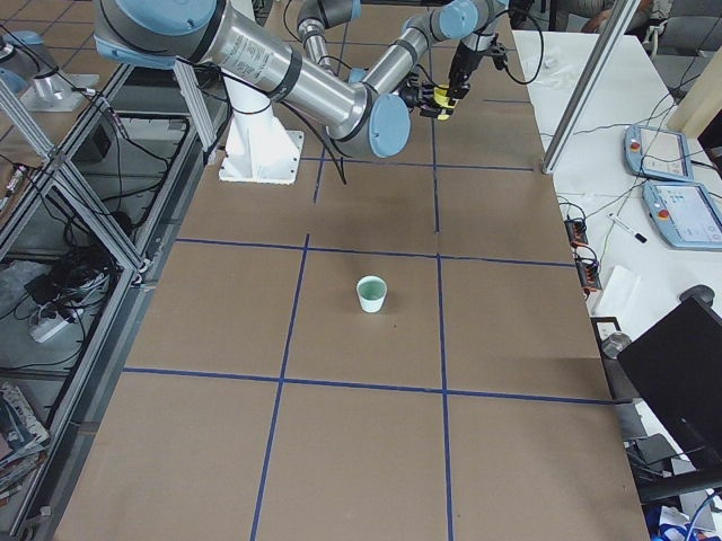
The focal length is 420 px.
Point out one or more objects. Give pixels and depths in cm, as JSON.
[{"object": "aluminium frame post", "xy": [621, 18], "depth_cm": 101.4}, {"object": "black computer monitor", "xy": [675, 369], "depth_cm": 83.2}]
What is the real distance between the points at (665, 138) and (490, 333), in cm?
134.8
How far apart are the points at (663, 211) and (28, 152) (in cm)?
225.1
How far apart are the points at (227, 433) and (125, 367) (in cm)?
31.9
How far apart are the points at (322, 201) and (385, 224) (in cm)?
22.6
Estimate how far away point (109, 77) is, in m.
1.83
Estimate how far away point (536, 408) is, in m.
0.98
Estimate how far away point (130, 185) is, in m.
2.43
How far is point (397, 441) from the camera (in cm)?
94.1
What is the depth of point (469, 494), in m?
0.88
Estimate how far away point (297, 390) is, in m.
1.01
